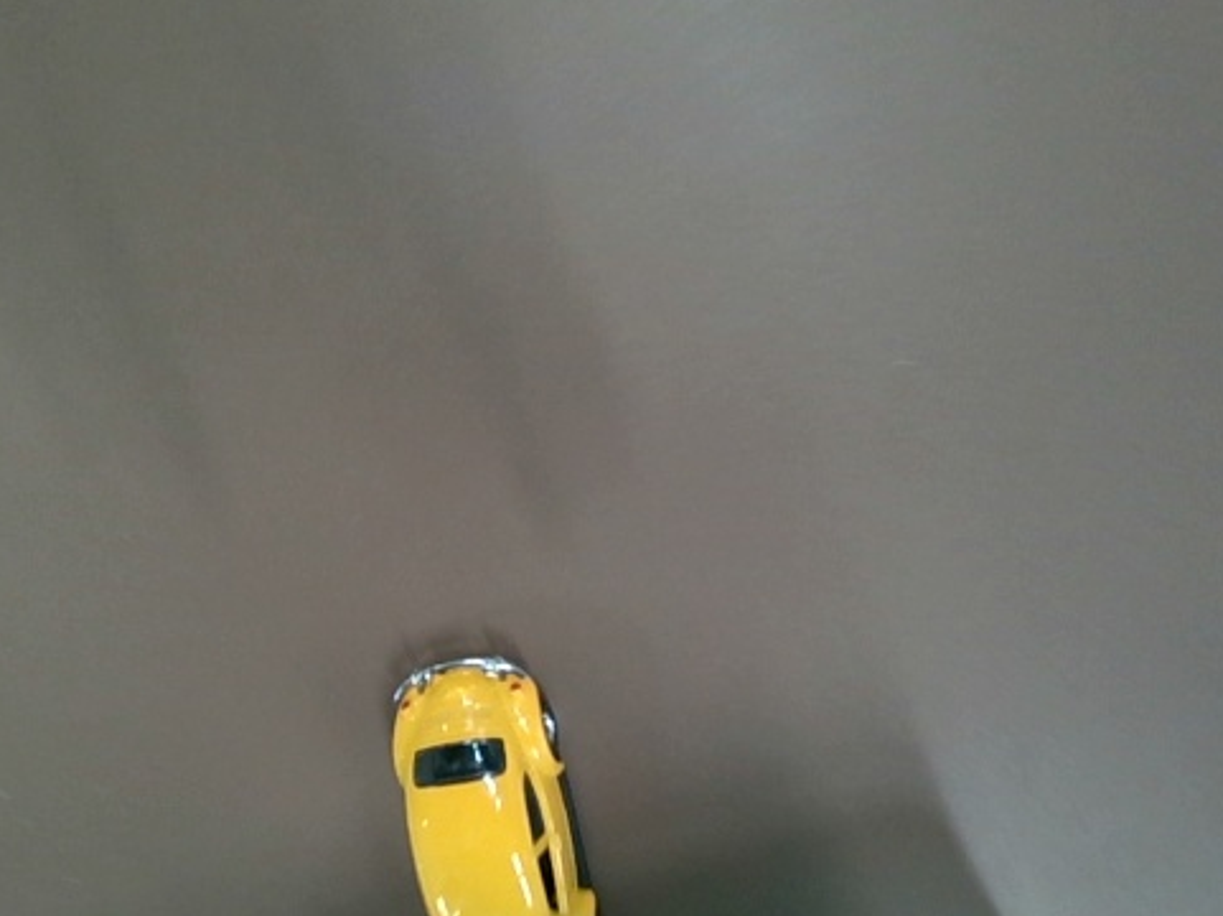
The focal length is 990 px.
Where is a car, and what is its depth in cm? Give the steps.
Pixel: (509, 896)
Edge pixels: (412, 855), (573, 818)
Span in pixels = √((573 − 412)² + (855 − 818)²) = 165 px
Physical span ≈ 4.6 cm
Depth = focal length × physical span ÷ span in pixels = 990 × 4.6 ÷ 165 = 27.6 cm
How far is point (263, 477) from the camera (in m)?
0.29
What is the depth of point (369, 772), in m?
0.31
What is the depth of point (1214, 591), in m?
0.26
